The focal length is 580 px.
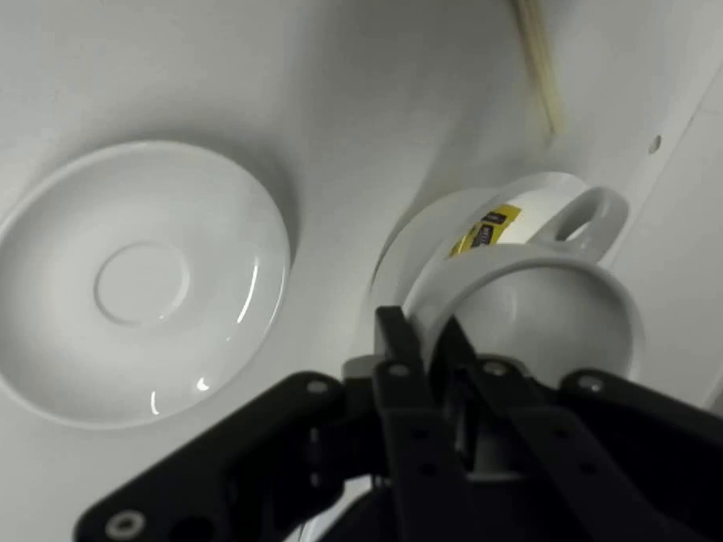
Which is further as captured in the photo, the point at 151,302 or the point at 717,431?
the point at 151,302

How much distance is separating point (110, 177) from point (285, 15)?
0.292 ft

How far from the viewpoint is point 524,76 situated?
317 mm

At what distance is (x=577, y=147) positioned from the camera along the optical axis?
379 millimetres

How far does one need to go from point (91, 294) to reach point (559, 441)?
0.590ft

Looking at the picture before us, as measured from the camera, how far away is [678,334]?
556 millimetres

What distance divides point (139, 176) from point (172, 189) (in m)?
0.015

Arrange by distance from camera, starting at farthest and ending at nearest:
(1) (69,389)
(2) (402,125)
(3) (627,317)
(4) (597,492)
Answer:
(2) (402,125), (1) (69,389), (3) (627,317), (4) (597,492)

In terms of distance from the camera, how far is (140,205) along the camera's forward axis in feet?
0.693

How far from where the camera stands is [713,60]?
431 millimetres

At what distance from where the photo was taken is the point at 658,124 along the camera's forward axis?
1.395 ft

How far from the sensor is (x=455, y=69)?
285 mm

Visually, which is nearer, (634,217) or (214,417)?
(214,417)

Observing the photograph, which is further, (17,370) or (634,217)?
(634,217)

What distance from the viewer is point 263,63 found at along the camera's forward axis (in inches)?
8.67

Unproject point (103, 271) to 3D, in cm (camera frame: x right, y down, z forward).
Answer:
(-9.8, 0.0, 21.5)

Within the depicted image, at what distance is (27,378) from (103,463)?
73mm

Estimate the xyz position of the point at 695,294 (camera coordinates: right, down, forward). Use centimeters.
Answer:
(28.7, 2.0, 53.2)

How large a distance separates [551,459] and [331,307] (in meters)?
0.218

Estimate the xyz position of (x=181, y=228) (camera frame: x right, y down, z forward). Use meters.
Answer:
(-0.072, -0.017, 0.226)

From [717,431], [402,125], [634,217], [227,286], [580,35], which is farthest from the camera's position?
[634,217]

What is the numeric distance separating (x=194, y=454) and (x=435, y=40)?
22.8cm

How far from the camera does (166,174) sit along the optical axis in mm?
210
